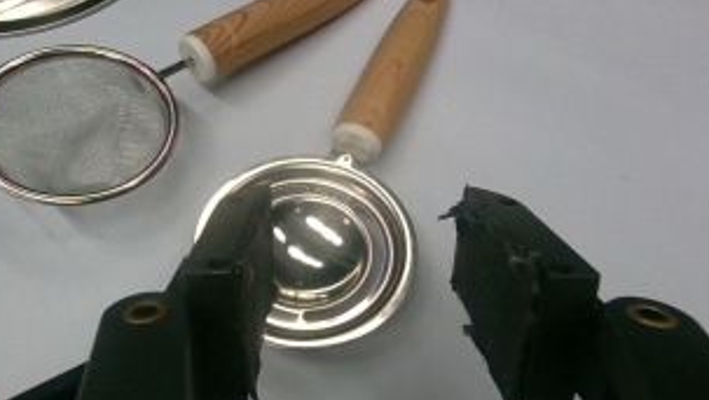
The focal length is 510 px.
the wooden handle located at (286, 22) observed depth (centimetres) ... 22.1
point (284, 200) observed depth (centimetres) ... 17.7
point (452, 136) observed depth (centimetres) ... 21.7
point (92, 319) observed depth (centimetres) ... 16.0
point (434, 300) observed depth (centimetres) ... 17.5
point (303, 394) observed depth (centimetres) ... 15.4
